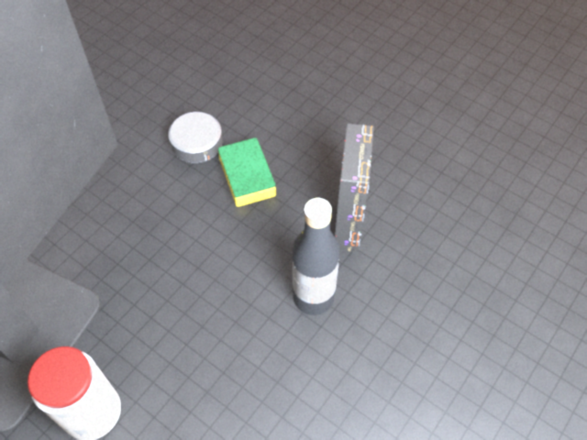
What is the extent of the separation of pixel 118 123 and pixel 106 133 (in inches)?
7.94

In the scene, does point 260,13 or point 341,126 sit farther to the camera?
point 260,13

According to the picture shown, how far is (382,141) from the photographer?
3.648 feet

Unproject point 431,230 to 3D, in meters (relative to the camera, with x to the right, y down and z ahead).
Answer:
(0.212, 0.016, 1.020)

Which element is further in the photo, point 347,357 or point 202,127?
point 202,127

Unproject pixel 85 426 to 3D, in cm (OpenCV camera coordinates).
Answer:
(-25.1, 25.0, 80.4)

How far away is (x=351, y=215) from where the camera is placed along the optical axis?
91.7 centimetres

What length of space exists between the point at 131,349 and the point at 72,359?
0.534 ft

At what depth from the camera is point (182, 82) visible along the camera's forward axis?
46.66 inches

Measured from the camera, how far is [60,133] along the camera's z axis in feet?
2.77

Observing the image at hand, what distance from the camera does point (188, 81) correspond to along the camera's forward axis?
1.19m

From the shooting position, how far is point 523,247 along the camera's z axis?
3.290 ft

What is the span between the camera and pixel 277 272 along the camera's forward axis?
0.98 m

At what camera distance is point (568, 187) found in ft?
3.48

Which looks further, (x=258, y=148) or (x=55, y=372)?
(x=258, y=148)

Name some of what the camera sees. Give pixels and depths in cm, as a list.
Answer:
- box [353, 185]: 85.6 cm
- jar [73, 392]: 74.0 cm

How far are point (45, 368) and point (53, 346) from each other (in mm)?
164

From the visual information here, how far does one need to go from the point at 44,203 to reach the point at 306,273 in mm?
354
